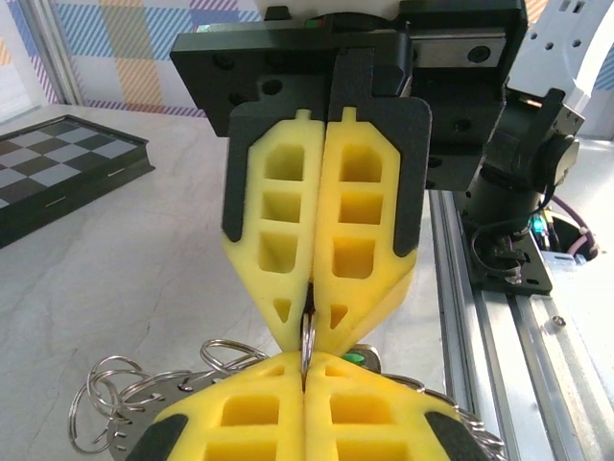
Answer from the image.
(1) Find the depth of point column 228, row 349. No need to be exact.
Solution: Depth: 29 centimetres.
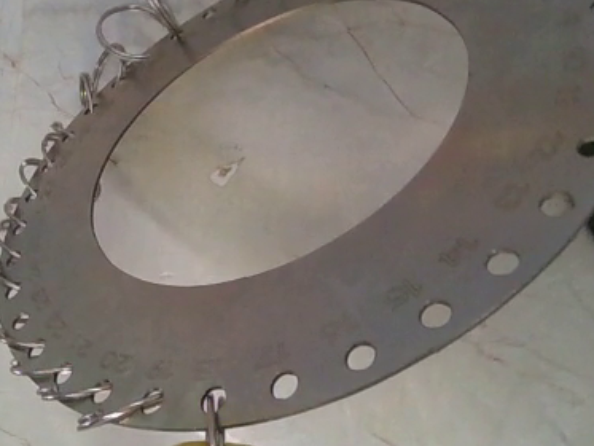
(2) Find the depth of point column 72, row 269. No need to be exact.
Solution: Depth: 14 centimetres.
